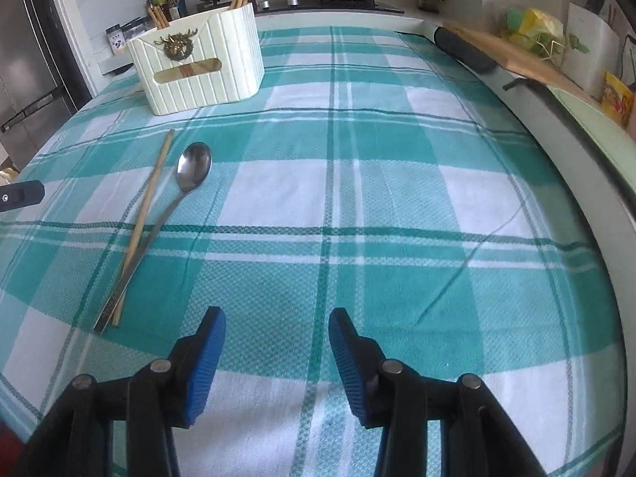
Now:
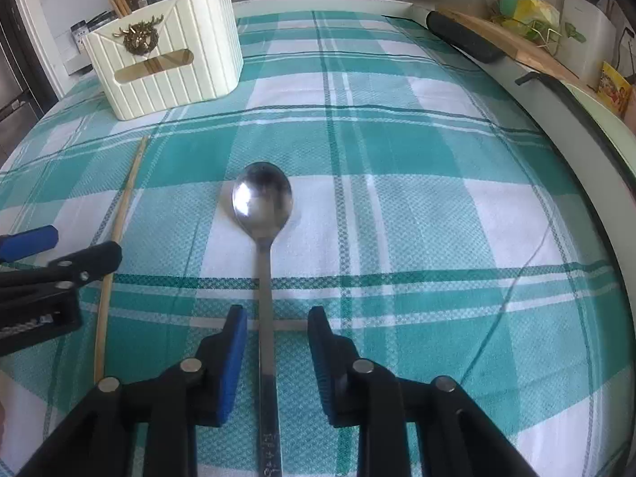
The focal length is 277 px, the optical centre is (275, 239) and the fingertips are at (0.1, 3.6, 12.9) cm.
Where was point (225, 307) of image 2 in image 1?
[232, 246]
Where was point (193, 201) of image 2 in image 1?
[215, 175]
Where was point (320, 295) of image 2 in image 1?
[306, 239]
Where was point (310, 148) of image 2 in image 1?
[311, 140]
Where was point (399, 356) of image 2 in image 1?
[366, 286]
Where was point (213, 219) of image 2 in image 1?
[230, 187]
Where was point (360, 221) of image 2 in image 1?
[343, 191]
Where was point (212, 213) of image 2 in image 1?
[230, 183]
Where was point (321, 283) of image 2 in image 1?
[308, 231]
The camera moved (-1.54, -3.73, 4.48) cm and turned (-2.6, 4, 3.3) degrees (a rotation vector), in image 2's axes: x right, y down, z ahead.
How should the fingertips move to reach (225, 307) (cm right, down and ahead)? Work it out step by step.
In image 1: (232, 246)
Lens distortion: small
Without the rotation = (232, 246) rotated by (2.6, -4, -3.3) degrees = (212, 236)
Disparity in y = 236 - 307 = -71 px
Pixels from centre = 236 - 239 = -3 px
Depth = (focal length × move down - pixels from centre × move ahead) / disparity = (277 × (-3.73) - (-3) × 4.48) / (-71) = (-1033.21 - (-13.44)) / (-71) = -1019.77 / (-71) = 14.4 cm
Right of the camera = (x - centre x) × depth / focal length = (225 - 275) × 14.4 / 277 = -2.6 cm
Down from the camera = (y - centre y) × depth / focal length = (307 - 239) × 14.4 / 277 = 3.5 cm
Offset = (right, down, depth) - fingertips = (-2.6, 3.5, 14.4) - (0.1, 3.6, 12.9) = (-2.7, -0.1, 1.5) cm
Between the fingers? maybe
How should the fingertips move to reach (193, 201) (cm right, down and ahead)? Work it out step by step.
In image 1: (215, 175)
Lens distortion: small
Without the rotation = (215, 175) rotated by (2.6, -4, -3.3) degrees = (190, 165)
Disparity in y = 165 - 201 = -36 px
Pixels from centre = 165 - 239 = -74 px
Depth = (focal length × move down - pixels from centre × move ahead) / disparity = (277 × (-3.73) - (-74) × 4.48) / (-36) = (-1033.21 - (-331.52)) / (-36) = -701.69 / (-36) = 19.5 cm
Right of the camera ≈ -6.0 cm
Down from the camera ≈ -2.8 cm
Offset = (right, down, depth) - fingertips = (-6.0, -2.8, 19.5) - (0.1, 3.6, 12.9) = (-6.1, -6.4, 6.6) cm
Between the fingers? no
